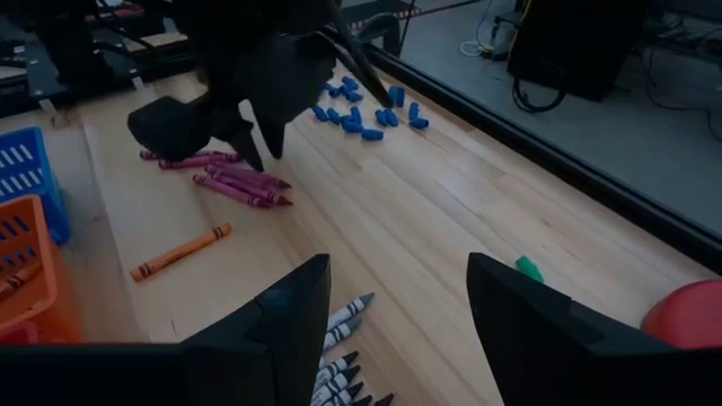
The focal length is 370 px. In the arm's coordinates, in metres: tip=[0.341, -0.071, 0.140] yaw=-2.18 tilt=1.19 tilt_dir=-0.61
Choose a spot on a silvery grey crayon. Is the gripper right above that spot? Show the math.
Silvery grey crayon: pixel (359, 303)
Where the gripper would land: below the picture
Offset right in the picture ~ -0.017 m
Offset up in the picture ~ 0.080 m
Picture right, in the arm's axes = (cos(yaw), sin(yaw)) = (cos(-2.18), sin(-2.18)) = (-0.572, -0.820)
Picture up, in the arm's axes = (-sin(yaw), cos(yaw)) = (0.820, -0.572)
Move = offset right * picture right + offset up * picture up = -0.017 * (-0.572, -0.820) + 0.080 * (0.820, -0.572) = (0.075, -0.032) m
Goal = tip + move = (0.341, -0.071) + (0.075, -0.032) = (0.416, -0.103) m
Distance to move = sqrt(0.075**2 + (-0.032)**2) = 0.082 m
Lined up (within 0.02 m)? 0.082 >= 0.02, so no
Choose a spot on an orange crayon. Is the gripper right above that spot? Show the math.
Orange crayon: pixel (209, 237)
Where the gripper would land: below the picture
Offset right in the picture ~ -0.145 m
Offset up in the picture ~ 0.143 m
Picture right, in the arm's axes = (cos(yaw), sin(yaw)) = (cos(-2.18), sin(-2.18)) = (-0.572, -0.820)
Picture up, in the arm's axes = (-sin(yaw), cos(yaw)) = (0.820, -0.572)
Move = offset right * picture right + offset up * picture up = -0.145 * (-0.572, -0.820) + 0.143 * (0.820, -0.572) = (0.200, 0.037) m
Goal = tip + move = (0.341, -0.071) + (0.200, 0.037) = (0.541, -0.034) m
Distance to move = sqrt(0.200**2 + 0.037**2) = 0.203 m
Lined up (within 0.02 m)? 0.203 >= 0.02, so no
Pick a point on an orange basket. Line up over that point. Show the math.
Orange basket: pixel (59, 323)
Where the gripper would land: below the picture
Offset right in the picture ~ -0.194 m
Offset up in the picture ~ 0.044 m
Picture right, in the arm's axes = (cos(yaw), sin(yaw)) = (cos(-2.18), sin(-2.18)) = (-0.572, -0.820)
Picture up, in the arm's axes = (-sin(yaw), cos(yaw)) = (0.820, -0.572)
Move = offset right * picture right + offset up * picture up = -0.194 * (-0.572, -0.820) + 0.044 * (0.820, -0.572) = (0.147, 0.134) m
Goal = tip + move = (0.341, -0.071) + (0.147, 0.134) = (0.488, 0.063) m
Distance to move = sqrt(0.147**2 + 0.134**2) = 0.199 m
Already lined up (within 0.02 m)? 0.199 >= 0.02, so no
